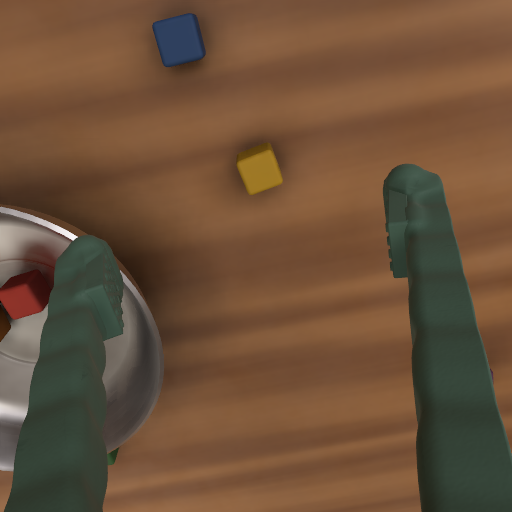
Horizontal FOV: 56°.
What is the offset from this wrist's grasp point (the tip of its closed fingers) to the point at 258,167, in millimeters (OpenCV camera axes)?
(4, -32, 49)

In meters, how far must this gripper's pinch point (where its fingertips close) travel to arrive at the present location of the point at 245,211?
0.08

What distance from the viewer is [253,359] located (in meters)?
0.29

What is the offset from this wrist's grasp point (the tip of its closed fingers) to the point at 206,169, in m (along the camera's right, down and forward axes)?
(-0.022, -0.034, 0.068)

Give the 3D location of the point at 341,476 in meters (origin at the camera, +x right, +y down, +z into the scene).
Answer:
(0.061, 0.158, 0.341)

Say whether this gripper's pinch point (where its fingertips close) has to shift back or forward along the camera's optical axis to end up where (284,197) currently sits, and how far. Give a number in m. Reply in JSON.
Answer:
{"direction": "forward", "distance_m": 0.075}

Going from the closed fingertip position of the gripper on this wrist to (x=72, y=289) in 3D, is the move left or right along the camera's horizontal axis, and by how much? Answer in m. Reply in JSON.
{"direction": "left", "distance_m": 0.051}

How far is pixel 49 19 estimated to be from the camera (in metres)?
0.21

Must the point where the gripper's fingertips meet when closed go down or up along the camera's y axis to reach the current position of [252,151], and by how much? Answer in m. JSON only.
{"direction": "up", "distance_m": 0.041}

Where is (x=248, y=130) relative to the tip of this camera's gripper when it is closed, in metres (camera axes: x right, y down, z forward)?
(-0.001, -0.052, 0.060)

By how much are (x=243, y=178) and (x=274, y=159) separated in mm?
17

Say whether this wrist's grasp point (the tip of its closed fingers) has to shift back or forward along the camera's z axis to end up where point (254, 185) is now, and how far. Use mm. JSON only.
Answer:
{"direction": "forward", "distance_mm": 53}

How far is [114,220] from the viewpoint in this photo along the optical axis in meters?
0.25

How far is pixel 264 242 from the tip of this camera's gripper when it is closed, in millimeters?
86

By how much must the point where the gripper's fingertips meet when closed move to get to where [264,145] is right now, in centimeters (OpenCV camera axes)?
(0.7, -4.4, 5.6)

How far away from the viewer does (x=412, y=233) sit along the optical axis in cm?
12.8

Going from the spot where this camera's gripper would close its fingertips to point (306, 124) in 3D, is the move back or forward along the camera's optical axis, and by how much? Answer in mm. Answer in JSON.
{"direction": "forward", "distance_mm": 59}

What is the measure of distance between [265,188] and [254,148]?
0.83 inches

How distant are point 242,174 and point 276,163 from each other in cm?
1.7

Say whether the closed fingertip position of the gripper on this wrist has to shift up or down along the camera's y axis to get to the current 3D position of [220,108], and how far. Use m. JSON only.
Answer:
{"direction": "up", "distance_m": 0.061}
